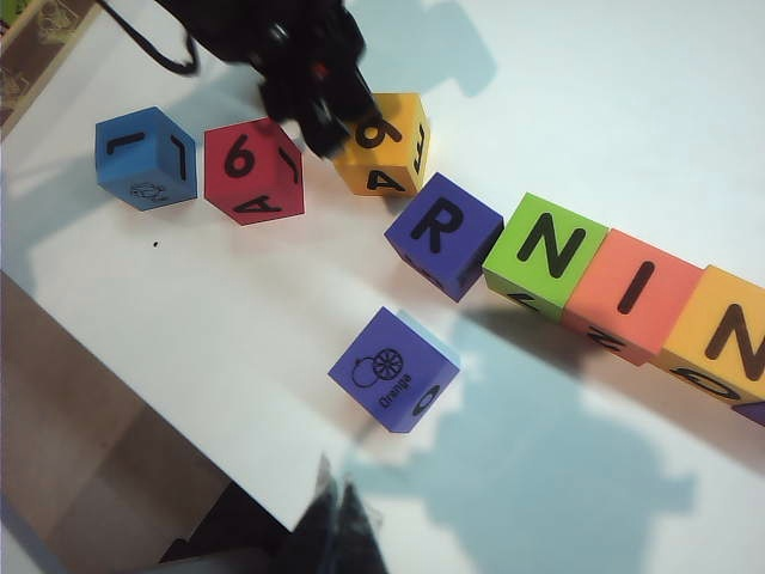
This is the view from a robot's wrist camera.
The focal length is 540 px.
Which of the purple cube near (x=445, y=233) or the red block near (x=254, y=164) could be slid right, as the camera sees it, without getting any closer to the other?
the purple cube
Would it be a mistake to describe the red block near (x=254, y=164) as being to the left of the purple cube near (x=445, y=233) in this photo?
no
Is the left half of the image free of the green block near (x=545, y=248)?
yes
